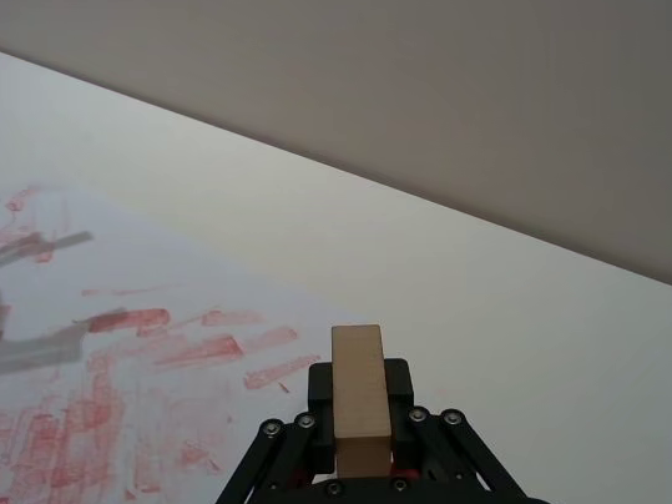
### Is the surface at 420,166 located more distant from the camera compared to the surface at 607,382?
Yes

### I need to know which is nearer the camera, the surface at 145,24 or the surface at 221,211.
The surface at 221,211

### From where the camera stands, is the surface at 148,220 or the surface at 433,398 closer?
The surface at 433,398

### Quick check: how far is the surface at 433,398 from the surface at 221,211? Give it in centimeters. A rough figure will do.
Approx. 21 cm

